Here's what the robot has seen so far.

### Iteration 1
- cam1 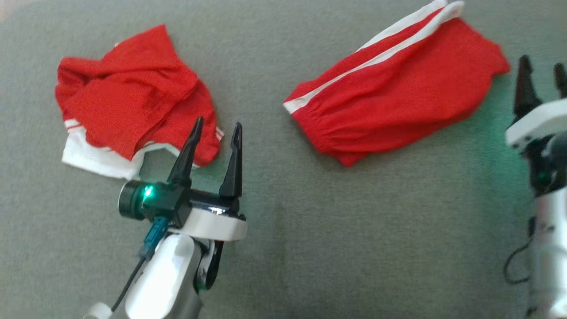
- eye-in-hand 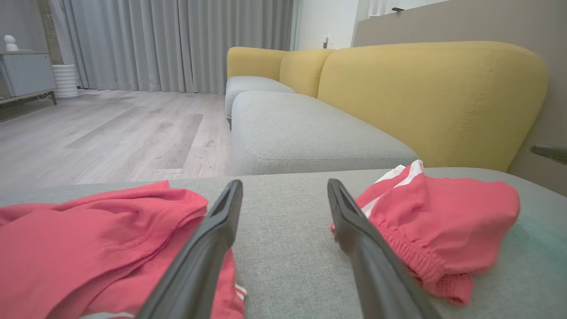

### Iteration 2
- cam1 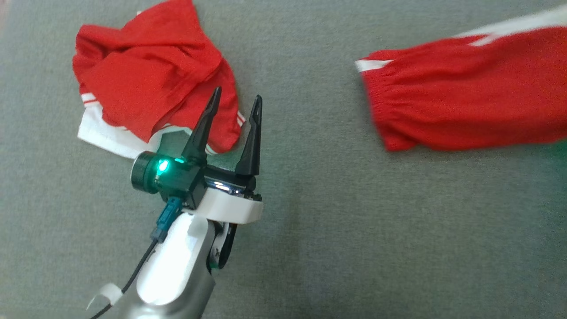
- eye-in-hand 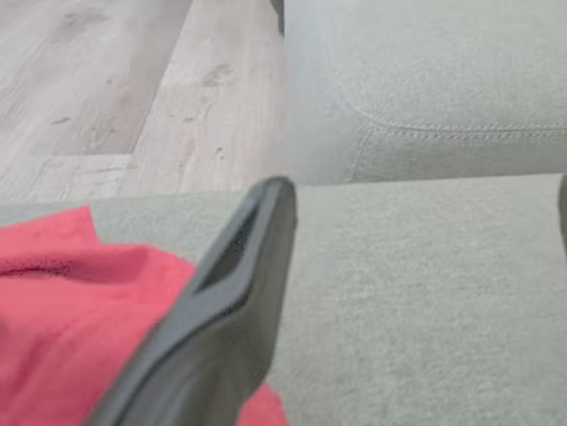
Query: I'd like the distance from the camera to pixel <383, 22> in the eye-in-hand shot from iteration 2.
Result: approximately 0.66m
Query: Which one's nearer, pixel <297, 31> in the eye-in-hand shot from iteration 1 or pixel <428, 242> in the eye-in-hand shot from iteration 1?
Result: pixel <428, 242> in the eye-in-hand shot from iteration 1
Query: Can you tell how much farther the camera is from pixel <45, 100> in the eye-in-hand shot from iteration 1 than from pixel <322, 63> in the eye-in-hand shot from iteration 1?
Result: approximately 0.63m
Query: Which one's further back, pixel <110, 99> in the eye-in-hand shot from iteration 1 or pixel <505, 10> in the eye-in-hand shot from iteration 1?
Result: pixel <110, 99> in the eye-in-hand shot from iteration 1
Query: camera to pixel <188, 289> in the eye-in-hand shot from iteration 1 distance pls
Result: approximately 0.06m
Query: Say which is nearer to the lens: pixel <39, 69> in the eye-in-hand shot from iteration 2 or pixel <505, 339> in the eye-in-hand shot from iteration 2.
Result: pixel <505, 339> in the eye-in-hand shot from iteration 2
